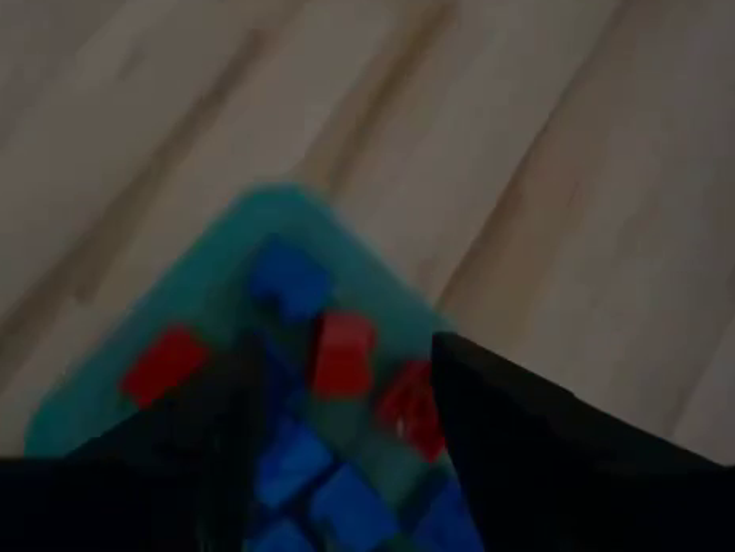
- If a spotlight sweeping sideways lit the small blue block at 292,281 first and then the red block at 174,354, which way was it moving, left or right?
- left
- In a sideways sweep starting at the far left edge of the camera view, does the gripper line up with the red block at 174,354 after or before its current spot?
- before
